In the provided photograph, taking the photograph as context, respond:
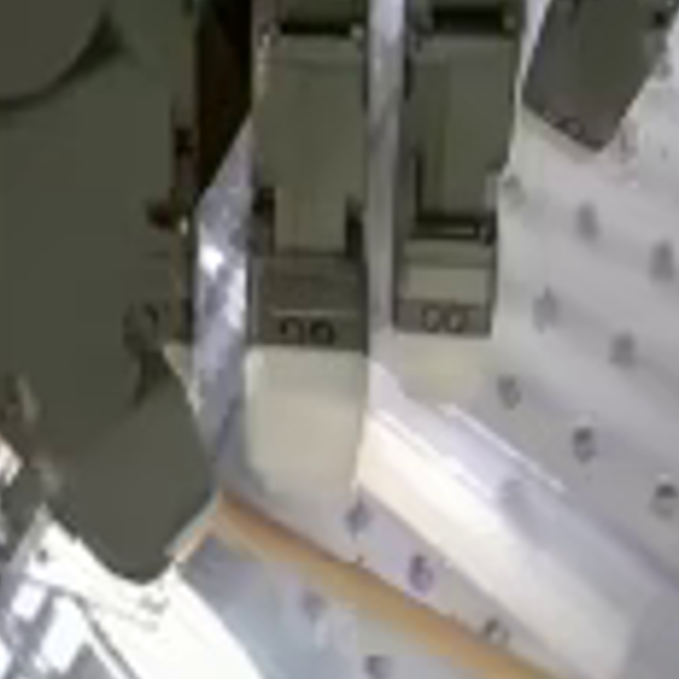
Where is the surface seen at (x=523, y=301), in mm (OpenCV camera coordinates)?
(68, -11, 306)

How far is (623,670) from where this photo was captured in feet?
0.856

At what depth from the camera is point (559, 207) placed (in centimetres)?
31.2

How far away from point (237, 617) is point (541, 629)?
111 mm

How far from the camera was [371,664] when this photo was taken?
291 mm

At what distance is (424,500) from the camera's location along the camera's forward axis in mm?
298

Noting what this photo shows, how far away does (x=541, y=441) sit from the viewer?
0.291m

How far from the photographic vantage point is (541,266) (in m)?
0.308

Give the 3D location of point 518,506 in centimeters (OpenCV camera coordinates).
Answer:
(6.1, 4.3, 28.6)

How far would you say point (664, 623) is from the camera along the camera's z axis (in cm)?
26.1

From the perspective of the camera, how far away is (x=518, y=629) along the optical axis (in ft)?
0.904

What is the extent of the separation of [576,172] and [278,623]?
172 millimetres

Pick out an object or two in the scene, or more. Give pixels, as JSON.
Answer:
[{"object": "chopstick", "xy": [459, 640]}]
